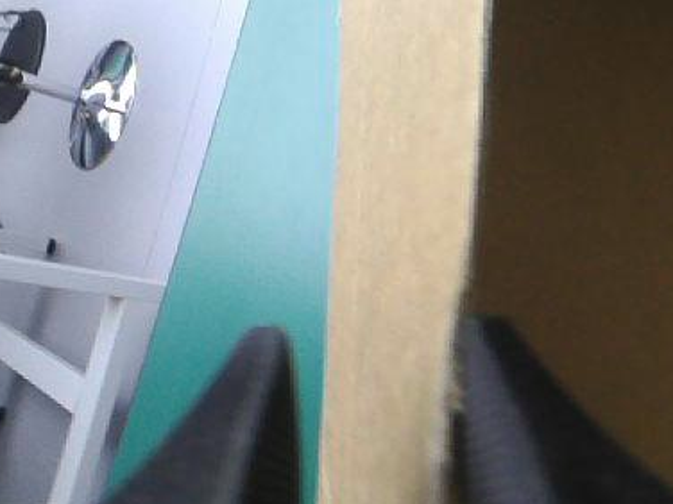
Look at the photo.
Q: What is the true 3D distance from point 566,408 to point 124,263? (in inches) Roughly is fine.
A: 98 in.
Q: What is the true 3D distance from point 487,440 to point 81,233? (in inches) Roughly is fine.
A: 109 in.
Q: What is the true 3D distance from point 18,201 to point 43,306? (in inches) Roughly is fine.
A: 23 in.
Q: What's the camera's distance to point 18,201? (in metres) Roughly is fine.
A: 3.19 m.
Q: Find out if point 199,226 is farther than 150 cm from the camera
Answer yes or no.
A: No.
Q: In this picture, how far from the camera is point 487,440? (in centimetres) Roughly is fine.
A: 10 cm.
